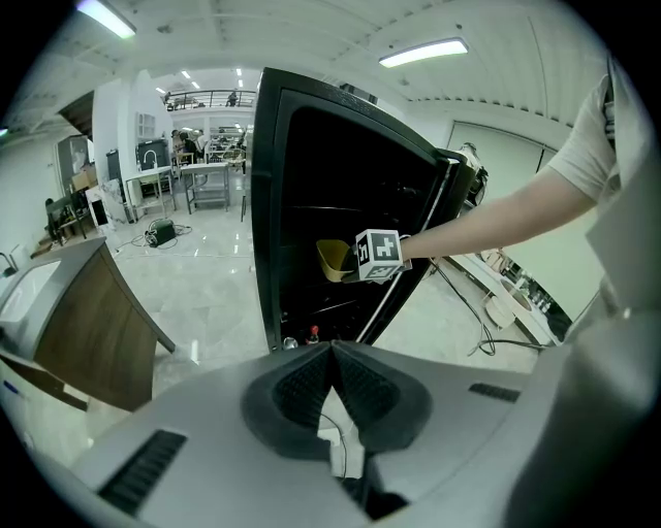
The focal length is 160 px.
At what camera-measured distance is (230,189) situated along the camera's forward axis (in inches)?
105.46

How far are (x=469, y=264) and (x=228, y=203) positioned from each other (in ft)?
14.533

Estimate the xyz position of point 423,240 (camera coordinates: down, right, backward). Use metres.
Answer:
(-0.042, 0.166, -0.251)

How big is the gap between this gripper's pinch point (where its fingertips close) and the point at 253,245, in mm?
155

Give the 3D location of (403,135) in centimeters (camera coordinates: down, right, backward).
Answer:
(-19.3, 10.9, -18.1)

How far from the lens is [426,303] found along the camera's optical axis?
148.8 cm

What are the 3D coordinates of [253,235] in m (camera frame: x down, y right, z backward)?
(-0.036, -0.095, -0.181)

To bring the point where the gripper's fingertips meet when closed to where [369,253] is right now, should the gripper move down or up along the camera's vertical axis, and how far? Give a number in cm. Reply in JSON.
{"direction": "up", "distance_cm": 7.3}

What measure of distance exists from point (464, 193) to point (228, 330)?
1288 millimetres

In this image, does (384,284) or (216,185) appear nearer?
(384,284)

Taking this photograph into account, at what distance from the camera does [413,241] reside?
10.50 inches

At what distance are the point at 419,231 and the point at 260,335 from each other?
1.033 m

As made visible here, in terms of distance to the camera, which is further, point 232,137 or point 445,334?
point 232,137

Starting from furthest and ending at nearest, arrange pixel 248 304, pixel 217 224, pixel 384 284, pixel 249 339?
1. pixel 217 224
2. pixel 248 304
3. pixel 249 339
4. pixel 384 284

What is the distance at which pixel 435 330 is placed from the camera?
1.213 metres

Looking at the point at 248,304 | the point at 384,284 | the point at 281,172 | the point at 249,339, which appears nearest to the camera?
the point at 281,172

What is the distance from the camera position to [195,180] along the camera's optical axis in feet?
6.744

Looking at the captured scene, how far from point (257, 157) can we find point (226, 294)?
1278 millimetres

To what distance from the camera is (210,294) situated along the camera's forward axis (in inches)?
41.63

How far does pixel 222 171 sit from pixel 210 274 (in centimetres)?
204.8

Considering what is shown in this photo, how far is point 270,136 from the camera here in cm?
12.3

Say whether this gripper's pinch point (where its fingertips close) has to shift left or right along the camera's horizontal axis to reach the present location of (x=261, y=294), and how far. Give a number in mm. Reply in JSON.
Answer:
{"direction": "left", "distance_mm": 121}

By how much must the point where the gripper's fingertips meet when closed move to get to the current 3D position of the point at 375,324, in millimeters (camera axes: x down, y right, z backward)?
(179, 167, -458)

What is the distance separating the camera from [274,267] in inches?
8.67

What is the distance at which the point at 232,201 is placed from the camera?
2627 mm

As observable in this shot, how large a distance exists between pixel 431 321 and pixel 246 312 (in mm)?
1611
